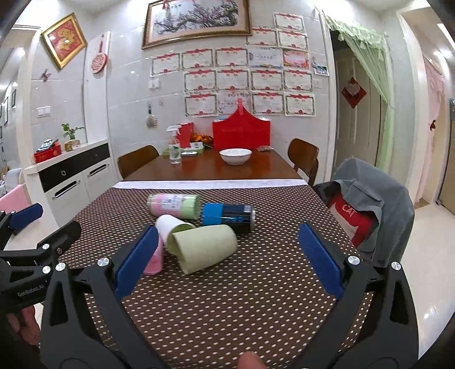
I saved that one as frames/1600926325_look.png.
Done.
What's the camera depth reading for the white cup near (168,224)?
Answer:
0.326 meters
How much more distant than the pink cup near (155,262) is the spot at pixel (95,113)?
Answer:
1.065 meters
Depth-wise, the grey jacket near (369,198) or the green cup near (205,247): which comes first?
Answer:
the green cup
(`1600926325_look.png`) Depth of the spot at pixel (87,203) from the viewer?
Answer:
1.116 meters
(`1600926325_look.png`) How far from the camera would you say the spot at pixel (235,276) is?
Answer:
0.279 meters
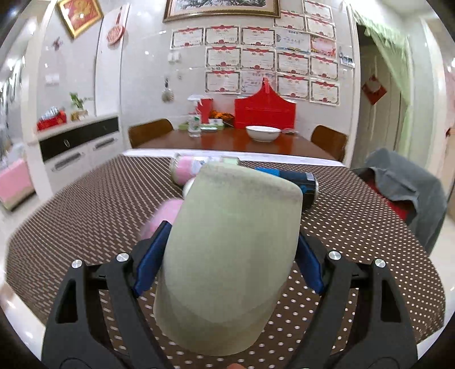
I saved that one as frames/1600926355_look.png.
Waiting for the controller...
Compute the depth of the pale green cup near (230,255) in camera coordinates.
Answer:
0.073 meters
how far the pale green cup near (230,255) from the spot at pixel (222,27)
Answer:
1.529 meters
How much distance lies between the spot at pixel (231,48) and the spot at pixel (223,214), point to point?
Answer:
1.418 meters
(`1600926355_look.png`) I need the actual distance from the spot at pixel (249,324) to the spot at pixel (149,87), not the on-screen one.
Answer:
1.607 meters
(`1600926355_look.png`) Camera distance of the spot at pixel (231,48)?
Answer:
1.092 meters
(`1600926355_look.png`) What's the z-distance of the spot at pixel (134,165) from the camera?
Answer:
0.480 meters
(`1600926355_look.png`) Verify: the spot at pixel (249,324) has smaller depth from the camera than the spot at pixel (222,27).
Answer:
yep
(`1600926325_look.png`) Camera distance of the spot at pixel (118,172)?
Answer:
1.560 meters
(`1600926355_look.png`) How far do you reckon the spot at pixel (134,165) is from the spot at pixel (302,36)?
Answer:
1.478 meters
